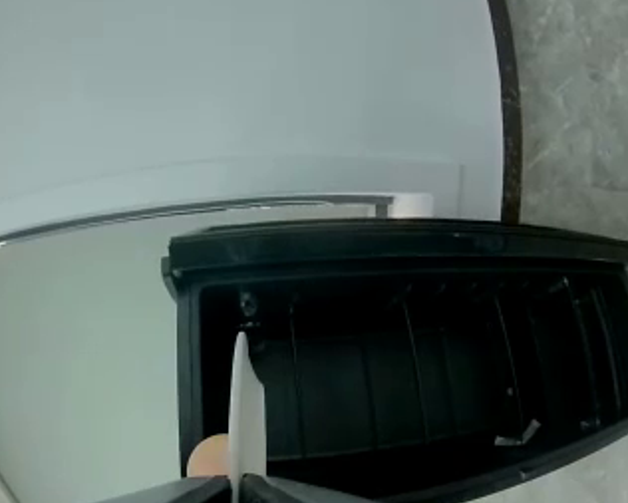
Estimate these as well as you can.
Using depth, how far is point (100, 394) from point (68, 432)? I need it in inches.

13.7

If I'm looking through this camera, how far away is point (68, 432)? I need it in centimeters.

97.4

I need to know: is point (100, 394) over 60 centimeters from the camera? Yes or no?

yes

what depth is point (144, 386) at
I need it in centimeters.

106.8

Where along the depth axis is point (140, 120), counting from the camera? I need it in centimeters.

80.7

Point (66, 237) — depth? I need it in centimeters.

94.2

